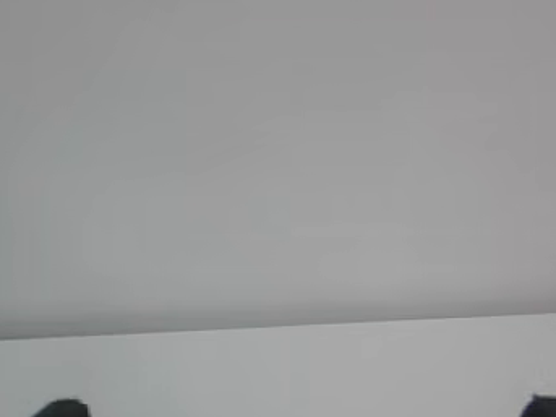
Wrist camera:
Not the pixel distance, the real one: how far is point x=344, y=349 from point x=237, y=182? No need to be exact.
14 centimetres
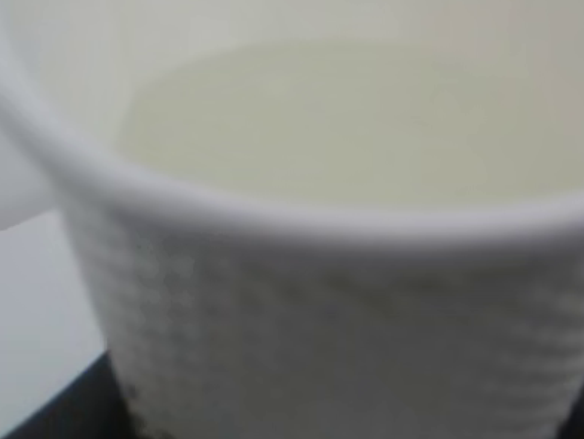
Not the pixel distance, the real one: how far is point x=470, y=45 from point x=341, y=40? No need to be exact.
2 centimetres
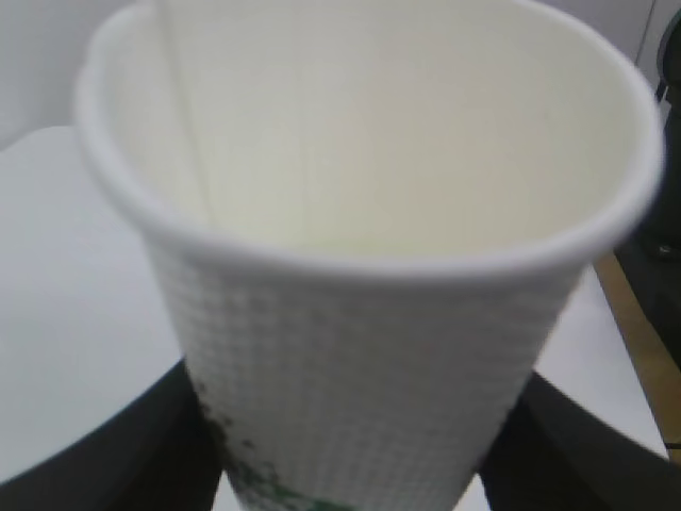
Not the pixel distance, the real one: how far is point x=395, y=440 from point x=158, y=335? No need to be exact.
28 centimetres
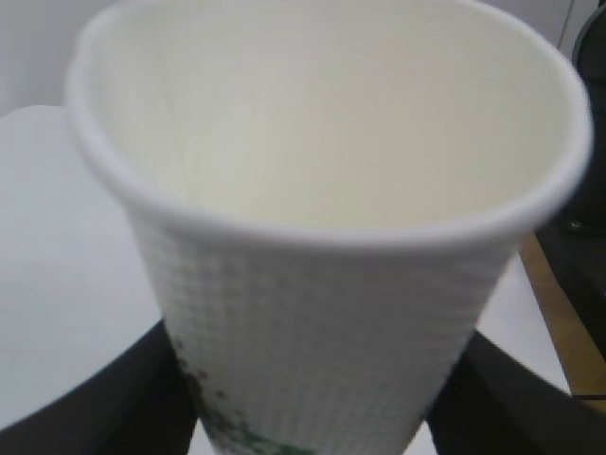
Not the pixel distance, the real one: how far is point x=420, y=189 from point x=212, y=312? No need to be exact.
7 centimetres
